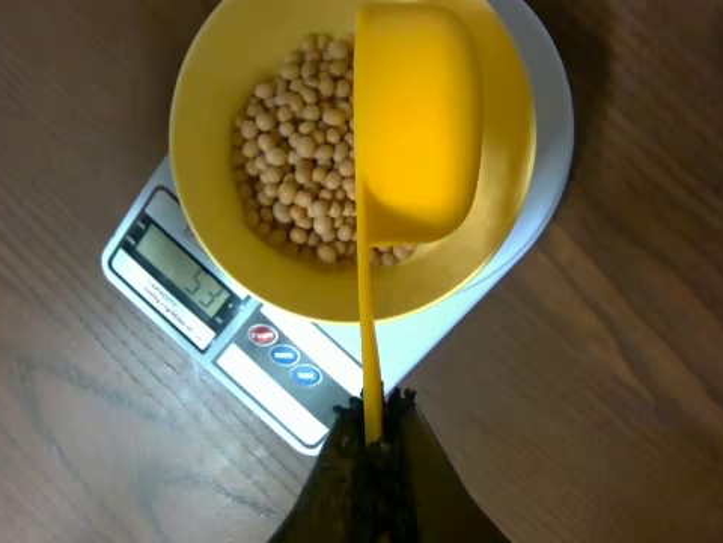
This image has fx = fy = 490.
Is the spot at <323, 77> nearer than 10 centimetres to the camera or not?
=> No
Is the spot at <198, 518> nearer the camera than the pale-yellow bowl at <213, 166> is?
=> No
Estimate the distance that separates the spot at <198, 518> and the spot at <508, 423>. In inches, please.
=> Approximately 7.2 inches
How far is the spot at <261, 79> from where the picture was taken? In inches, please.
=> Approximately 7.3 inches
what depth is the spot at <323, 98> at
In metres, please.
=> Approximately 0.186 metres
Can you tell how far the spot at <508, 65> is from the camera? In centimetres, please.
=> Approximately 14.6 centimetres
